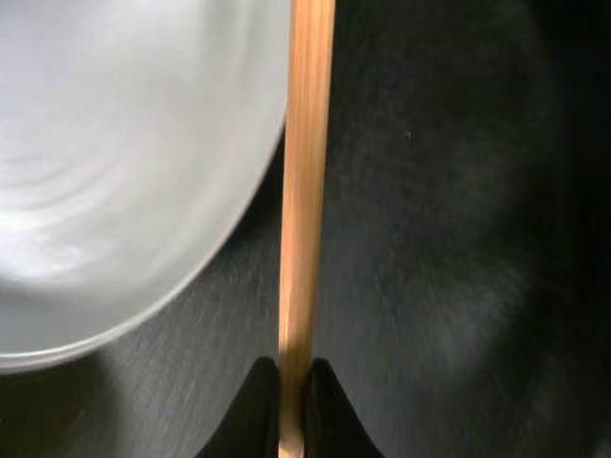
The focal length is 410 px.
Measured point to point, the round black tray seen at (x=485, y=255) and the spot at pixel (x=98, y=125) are 0.12 metres apart.
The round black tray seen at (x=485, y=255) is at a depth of 0.11 metres.
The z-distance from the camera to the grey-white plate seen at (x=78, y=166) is 0.12 metres.
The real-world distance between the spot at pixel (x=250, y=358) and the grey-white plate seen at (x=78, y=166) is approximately 0.08 metres.
